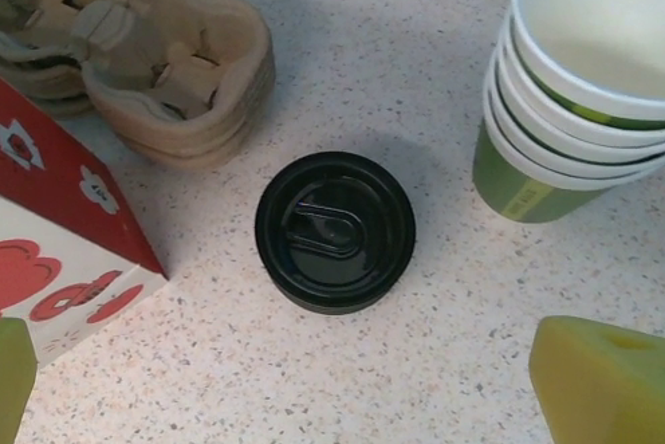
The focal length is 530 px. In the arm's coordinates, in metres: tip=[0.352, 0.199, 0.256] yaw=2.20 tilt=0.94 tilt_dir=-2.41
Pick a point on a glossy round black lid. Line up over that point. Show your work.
Glossy round black lid: pixel (334, 216)
Spot straight below the gripper: (342, 396)
Gap right in the image ≈ 0.003 m
Gap up in the image ≈ 0.096 m
Image right, in the arm's axes = (cos(yaw), sin(yaw)) = (cos(2.20), sin(2.20)) = (-0.589, 0.808)
Image up, in the arm's axes = (-sin(yaw), cos(yaw)) = (-0.808, -0.589)
Move = gap right × image right + gap up × image up = 0.003 × (-0.589, 0.808) + 0.096 × (-0.808, -0.589) = (-0.079, -0.054) m
Target = tip + move = (0.352, 0.199) + (-0.079, -0.054) = (0.273, 0.145) m
Length of the move = √((-0.079)² + (-0.054)²) = 0.096 m
Lined up already (within 0.02 m)? 0.096 ≥ 0.02, so no
